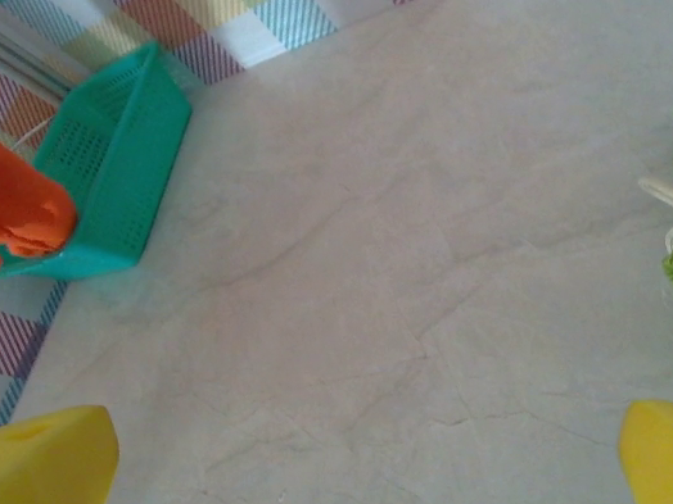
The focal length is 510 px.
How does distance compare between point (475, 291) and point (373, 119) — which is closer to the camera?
point (475, 291)

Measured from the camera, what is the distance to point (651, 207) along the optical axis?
1.061 ft

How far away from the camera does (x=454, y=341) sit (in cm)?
36.9

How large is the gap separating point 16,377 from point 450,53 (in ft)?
2.588

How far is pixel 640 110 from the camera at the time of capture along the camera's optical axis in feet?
1.167

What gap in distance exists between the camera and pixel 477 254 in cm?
38.8

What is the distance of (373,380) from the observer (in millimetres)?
396

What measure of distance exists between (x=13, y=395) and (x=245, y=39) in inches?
25.39

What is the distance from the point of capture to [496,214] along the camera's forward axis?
39.2 cm

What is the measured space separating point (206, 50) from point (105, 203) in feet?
0.898

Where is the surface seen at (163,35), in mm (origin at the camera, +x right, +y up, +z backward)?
(-248, 313, -725)

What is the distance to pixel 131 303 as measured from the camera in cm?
65.8

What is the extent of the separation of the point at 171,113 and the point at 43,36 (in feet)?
0.813

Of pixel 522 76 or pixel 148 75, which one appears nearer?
pixel 522 76

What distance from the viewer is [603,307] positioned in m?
0.317

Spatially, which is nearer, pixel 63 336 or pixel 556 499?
pixel 556 499

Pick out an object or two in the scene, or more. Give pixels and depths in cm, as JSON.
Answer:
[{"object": "basket", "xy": [107, 176], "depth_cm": 63.3}]

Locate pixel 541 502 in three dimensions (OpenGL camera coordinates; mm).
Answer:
(121, -147, -293)
